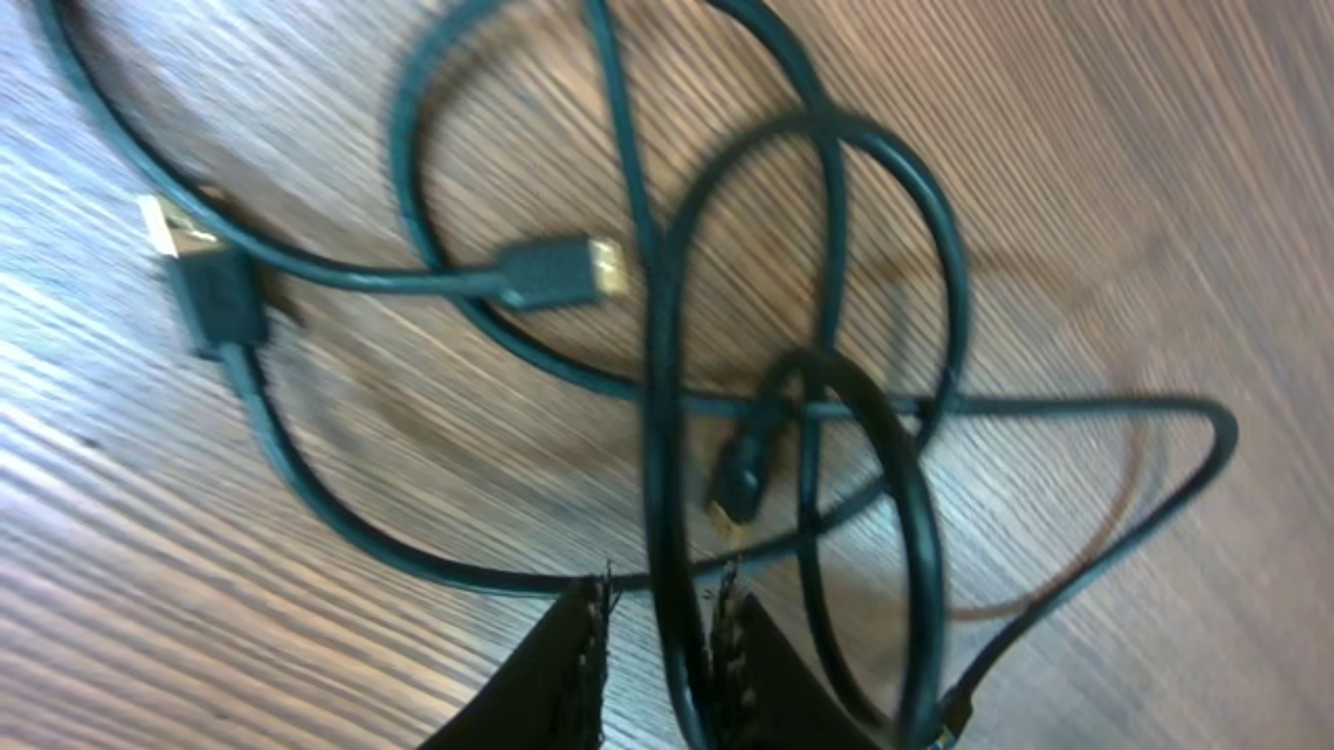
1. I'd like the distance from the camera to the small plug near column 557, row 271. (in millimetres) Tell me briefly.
145mm.
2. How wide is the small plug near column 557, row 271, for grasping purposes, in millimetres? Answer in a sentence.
I'd put it at 14mm.
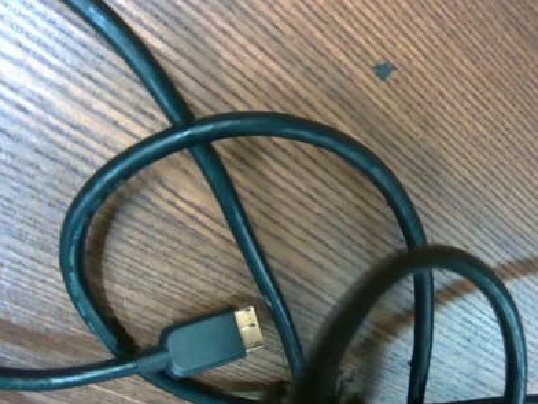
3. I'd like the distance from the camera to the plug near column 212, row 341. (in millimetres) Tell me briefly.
124mm.
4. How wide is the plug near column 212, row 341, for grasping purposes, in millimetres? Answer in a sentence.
I'd put it at 15mm.
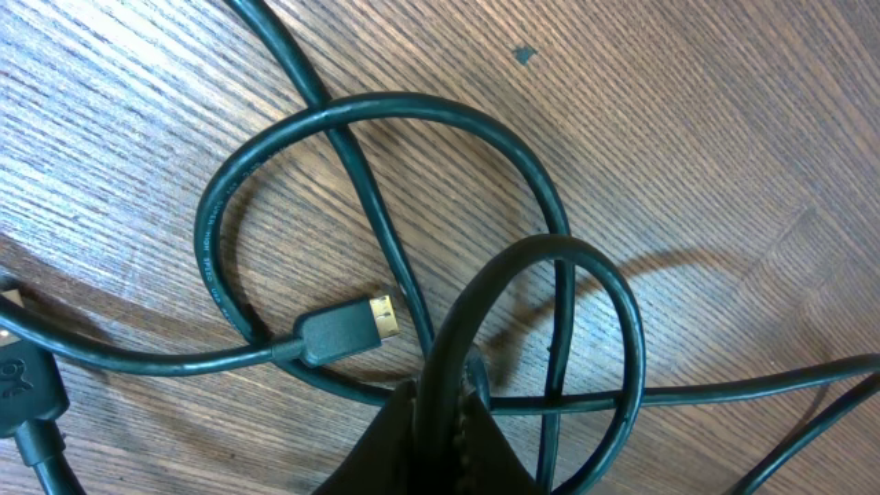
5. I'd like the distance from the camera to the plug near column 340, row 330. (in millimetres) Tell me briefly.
123mm.
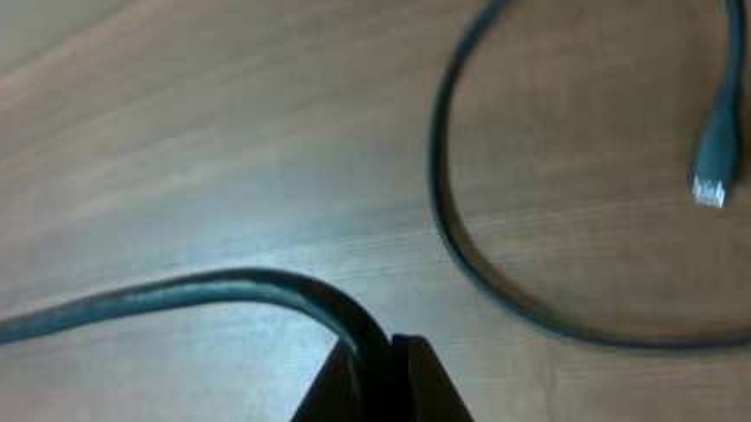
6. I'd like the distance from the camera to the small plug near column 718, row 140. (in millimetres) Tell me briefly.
206mm.
